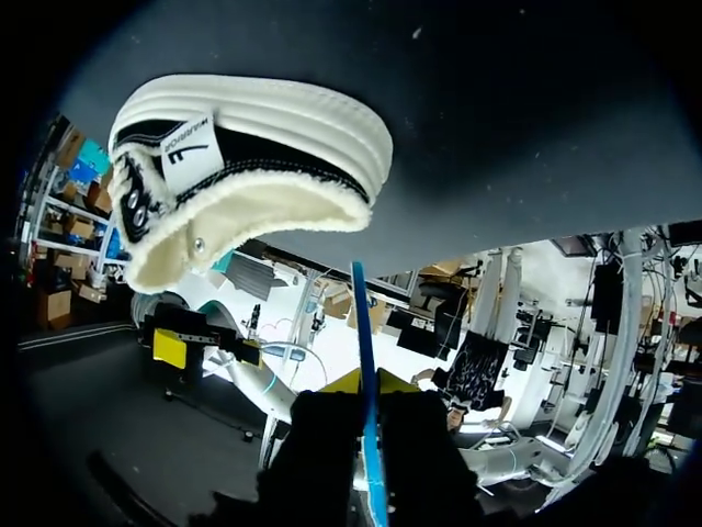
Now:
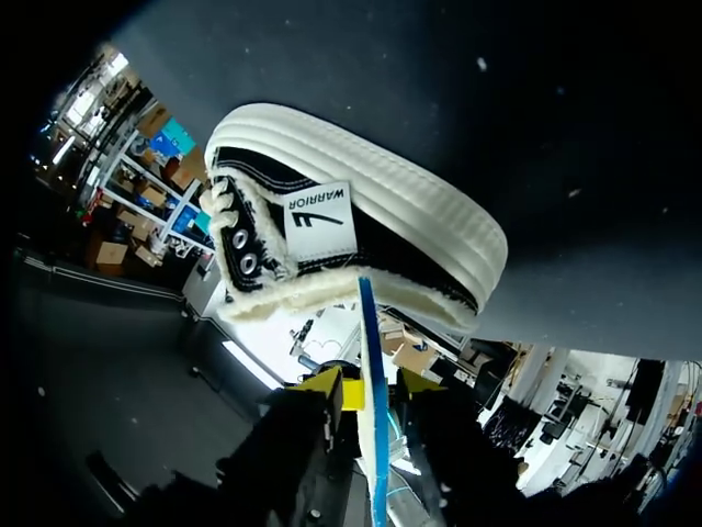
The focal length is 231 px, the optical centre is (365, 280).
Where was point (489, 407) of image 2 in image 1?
[455, 347]
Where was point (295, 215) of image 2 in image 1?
[170, 155]
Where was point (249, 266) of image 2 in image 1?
[140, 218]
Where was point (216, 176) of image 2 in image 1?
[116, 158]
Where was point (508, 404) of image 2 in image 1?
[472, 338]
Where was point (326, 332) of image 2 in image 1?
[277, 312]
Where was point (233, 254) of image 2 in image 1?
[128, 215]
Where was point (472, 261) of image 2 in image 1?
[338, 139]
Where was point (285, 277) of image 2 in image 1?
[166, 212]
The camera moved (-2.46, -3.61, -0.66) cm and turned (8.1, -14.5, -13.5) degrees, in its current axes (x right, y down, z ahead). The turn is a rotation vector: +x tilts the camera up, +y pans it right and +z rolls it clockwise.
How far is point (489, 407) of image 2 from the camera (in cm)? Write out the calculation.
Match in image 1: (455, 347)
Lens distortion: too large to triangulate
Depth ≈ 183.6 cm
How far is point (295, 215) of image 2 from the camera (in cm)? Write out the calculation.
Match in image 1: (170, 155)
Lens distortion: too large to triangulate
Depth ≈ 10.4 cm
